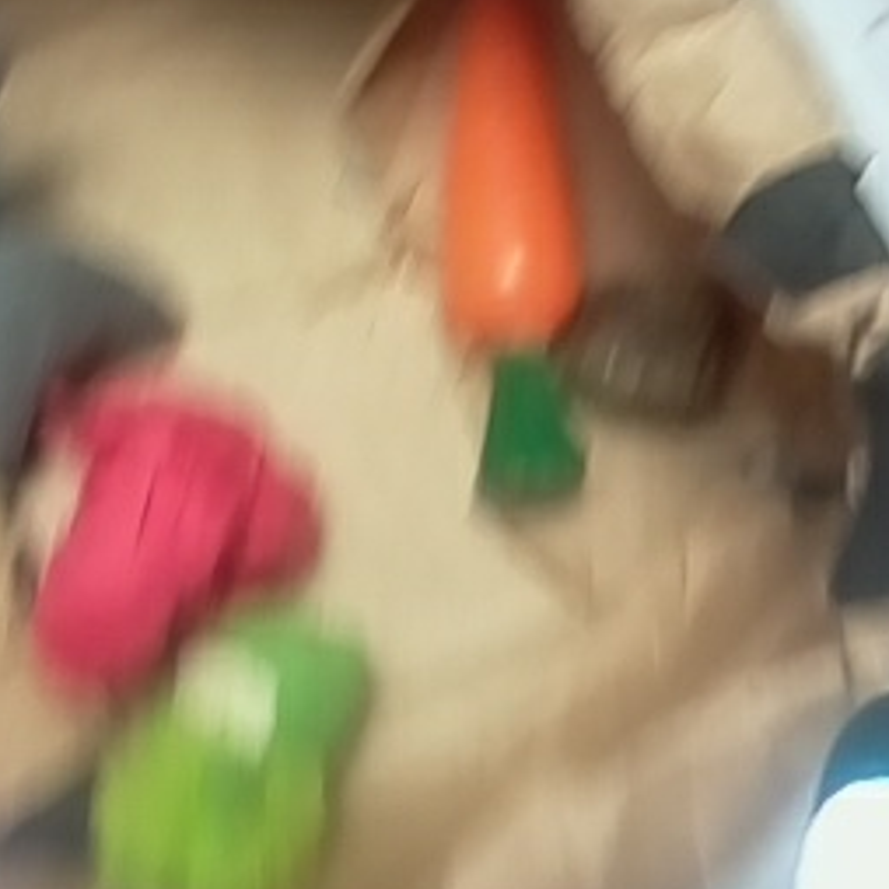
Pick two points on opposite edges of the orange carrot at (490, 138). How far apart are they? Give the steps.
Physical span ≈ 2.5 cm
Edges: (449, 138), (561, 138)
Apparent span = 561 - 449 = 112 px
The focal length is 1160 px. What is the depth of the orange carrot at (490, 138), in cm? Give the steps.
Depth = focal length × physical span / apparent span = 1160 × 2.5 / 112 = 25.9 cm
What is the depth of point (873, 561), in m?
0.14
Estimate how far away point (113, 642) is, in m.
0.22
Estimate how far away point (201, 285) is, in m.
0.27
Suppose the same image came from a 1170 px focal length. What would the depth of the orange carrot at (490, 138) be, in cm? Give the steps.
Depth = focal length × physical span / apparent span = 1170 × 2.5 / 112 = 26.1 cm
